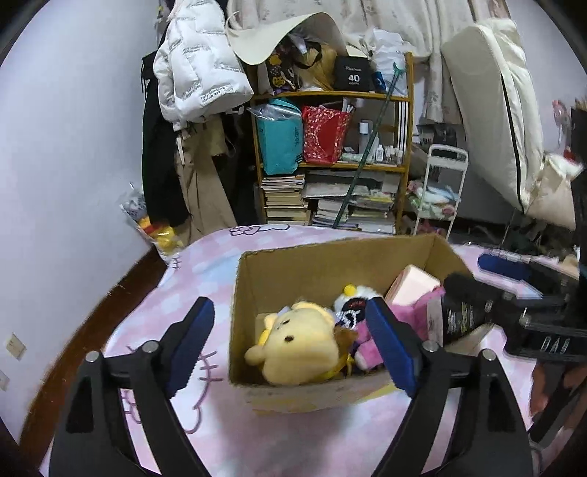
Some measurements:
From the open cardboard box near [330, 251] to the yellow plush near [297, 341] it is 11.9 centimeters.
Along the camera's viewing axis, the pale pink pack near [411, 286] is 23.2 centimeters out.
The depth at the wooden shelf near [334, 166] is 94.4 centimeters.
Checking the open cardboard box near [330, 251] against point [211, 220], the farther from the camera turns out to be point [211, 220].
